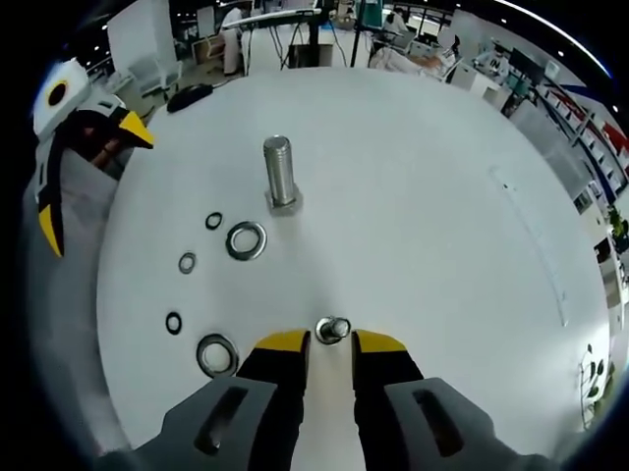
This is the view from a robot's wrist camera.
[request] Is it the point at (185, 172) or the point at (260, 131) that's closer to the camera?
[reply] the point at (185, 172)
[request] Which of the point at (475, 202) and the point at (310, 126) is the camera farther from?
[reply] the point at (310, 126)
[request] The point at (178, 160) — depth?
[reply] 21.2 centimetres
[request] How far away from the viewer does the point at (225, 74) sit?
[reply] 212.8 centimetres
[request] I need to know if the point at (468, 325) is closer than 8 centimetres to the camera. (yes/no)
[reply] no
